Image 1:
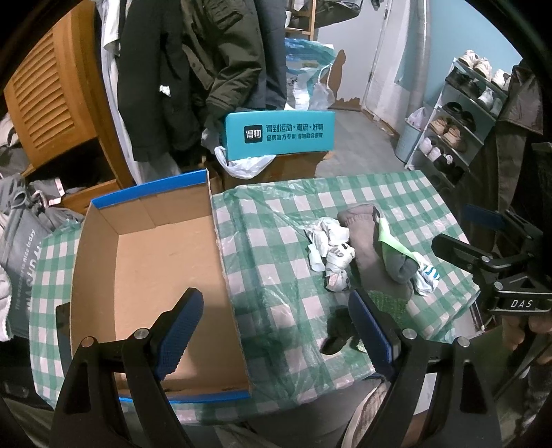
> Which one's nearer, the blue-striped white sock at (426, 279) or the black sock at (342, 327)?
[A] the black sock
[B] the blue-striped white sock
A
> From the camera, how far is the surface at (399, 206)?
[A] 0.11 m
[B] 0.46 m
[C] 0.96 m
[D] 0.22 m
B
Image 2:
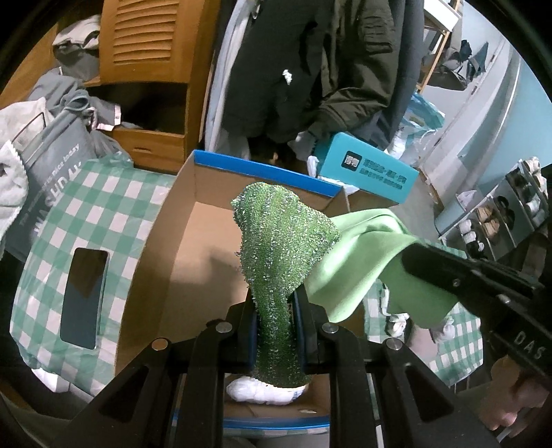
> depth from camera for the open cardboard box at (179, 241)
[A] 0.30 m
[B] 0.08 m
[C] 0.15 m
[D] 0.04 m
A
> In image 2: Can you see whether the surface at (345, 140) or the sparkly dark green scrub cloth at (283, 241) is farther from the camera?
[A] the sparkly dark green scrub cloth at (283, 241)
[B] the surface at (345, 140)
B
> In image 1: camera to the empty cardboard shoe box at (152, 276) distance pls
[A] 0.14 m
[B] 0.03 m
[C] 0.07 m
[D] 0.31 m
D
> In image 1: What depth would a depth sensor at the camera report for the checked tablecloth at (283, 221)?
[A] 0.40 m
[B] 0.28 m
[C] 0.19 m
A
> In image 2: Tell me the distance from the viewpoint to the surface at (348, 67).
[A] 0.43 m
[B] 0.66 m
A
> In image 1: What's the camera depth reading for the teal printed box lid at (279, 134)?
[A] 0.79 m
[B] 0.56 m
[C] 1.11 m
B
